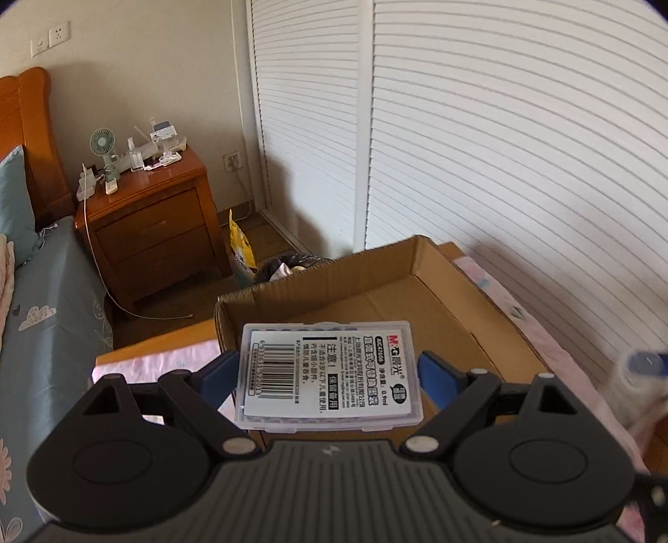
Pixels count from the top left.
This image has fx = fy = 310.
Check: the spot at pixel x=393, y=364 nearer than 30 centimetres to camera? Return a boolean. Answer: true
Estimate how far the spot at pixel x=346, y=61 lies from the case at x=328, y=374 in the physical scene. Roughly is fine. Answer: 74 centimetres
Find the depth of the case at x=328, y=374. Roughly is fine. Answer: 14 centimetres
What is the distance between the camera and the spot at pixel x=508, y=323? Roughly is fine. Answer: 26 centimetres
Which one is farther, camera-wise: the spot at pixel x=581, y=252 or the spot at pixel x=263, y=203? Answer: the spot at pixel x=263, y=203
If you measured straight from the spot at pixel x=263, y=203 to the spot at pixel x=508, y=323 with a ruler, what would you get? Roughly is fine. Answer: 143 centimetres
